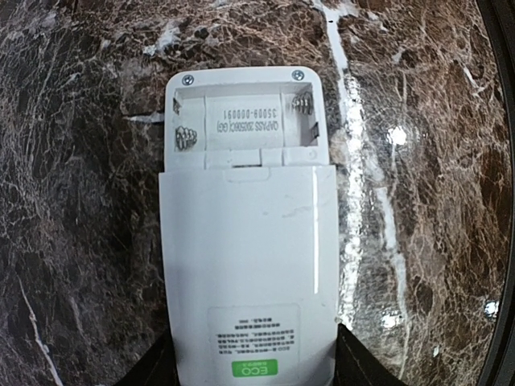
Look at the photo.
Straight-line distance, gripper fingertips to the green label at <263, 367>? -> ~0.015 m
